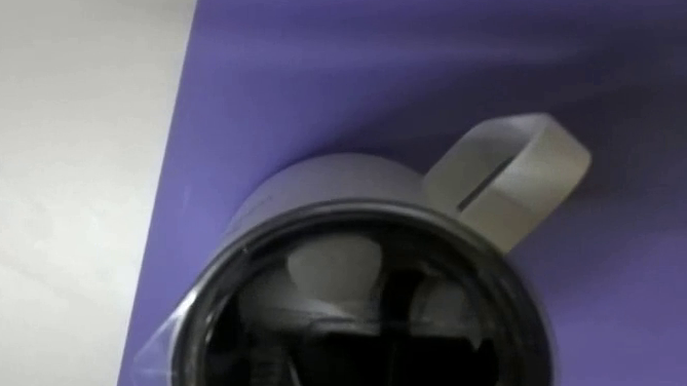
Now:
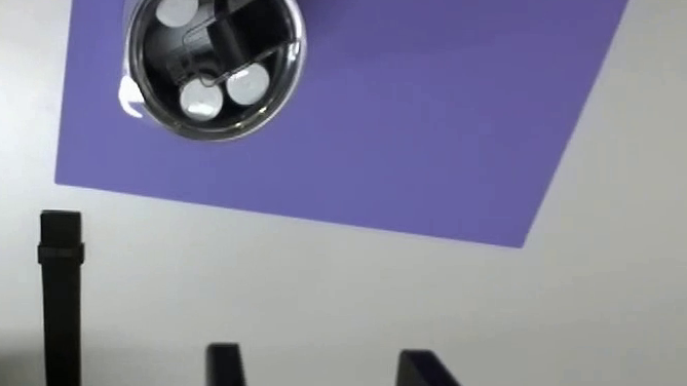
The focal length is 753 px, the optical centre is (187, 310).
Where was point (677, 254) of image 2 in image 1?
out of view
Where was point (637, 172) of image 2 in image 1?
out of view
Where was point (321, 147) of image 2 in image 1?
out of view
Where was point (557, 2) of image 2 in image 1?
out of view
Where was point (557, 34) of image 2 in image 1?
out of view
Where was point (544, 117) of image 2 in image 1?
out of view
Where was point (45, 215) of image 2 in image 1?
out of view
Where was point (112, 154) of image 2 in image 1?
out of view
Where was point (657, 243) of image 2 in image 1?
out of view
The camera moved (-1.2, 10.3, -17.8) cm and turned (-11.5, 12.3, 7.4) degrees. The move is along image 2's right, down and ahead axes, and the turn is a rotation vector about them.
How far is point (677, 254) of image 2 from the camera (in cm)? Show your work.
In image 1: out of view, so can't triangulate
Depth ~ 54.8 cm
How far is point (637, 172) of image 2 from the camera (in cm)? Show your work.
In image 1: out of view, so can't triangulate
Depth ~ 51.2 cm
